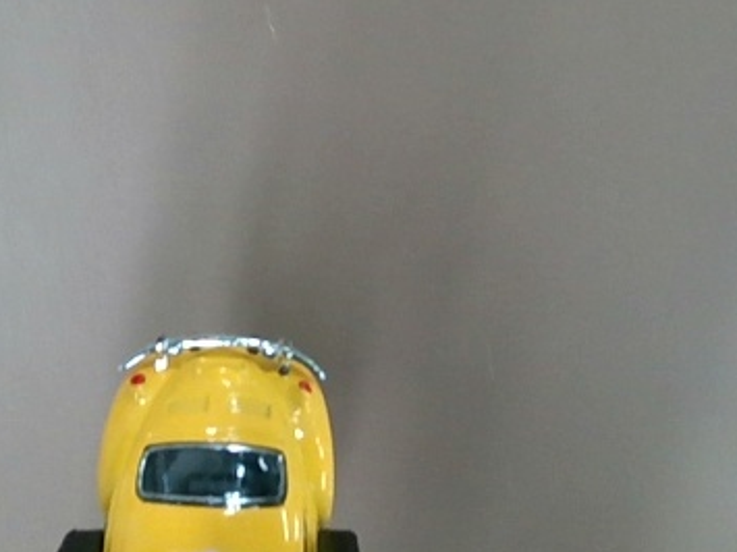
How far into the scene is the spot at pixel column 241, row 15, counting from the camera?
Approx. 33.0 centimetres

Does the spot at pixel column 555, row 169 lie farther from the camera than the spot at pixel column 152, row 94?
Yep

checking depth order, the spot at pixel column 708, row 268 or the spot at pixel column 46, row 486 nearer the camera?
The spot at pixel column 46, row 486

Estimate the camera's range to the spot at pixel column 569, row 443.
Approx. 39.3 centimetres

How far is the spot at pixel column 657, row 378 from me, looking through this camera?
Approx. 40.3 centimetres

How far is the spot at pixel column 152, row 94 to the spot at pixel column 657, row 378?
Approx. 26.8 centimetres

